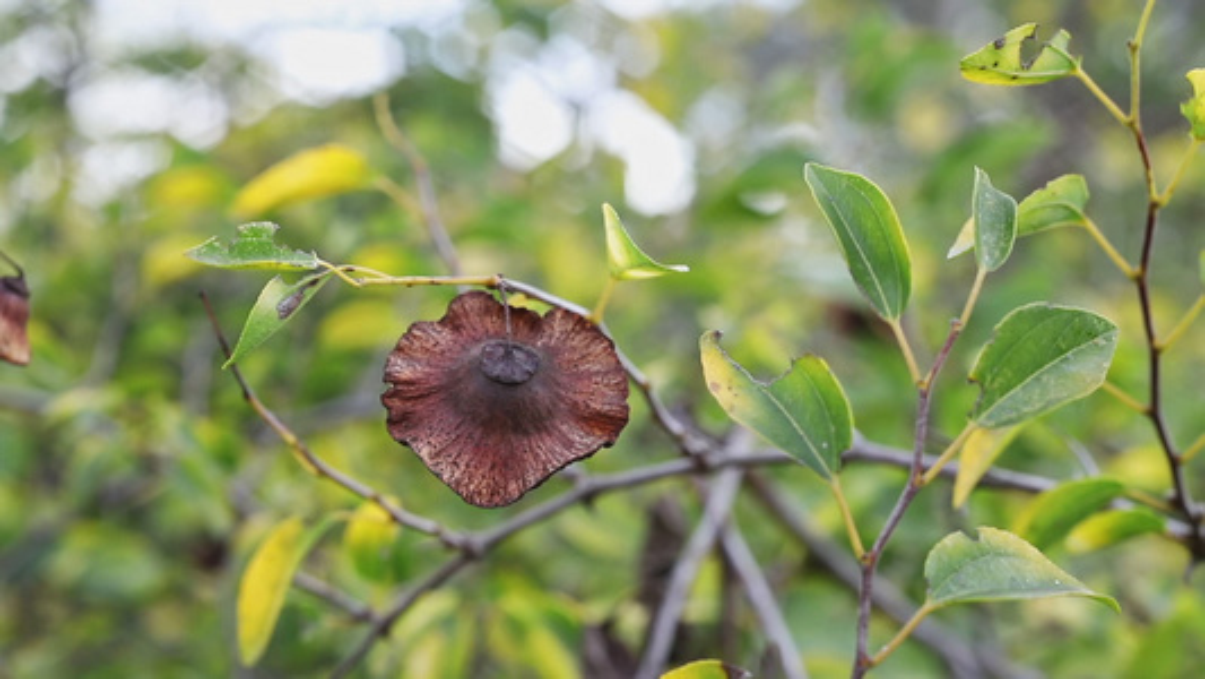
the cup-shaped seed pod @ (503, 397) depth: 0.17 meters
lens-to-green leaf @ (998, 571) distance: 0.18 meters
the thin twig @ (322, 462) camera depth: 0.21 meters
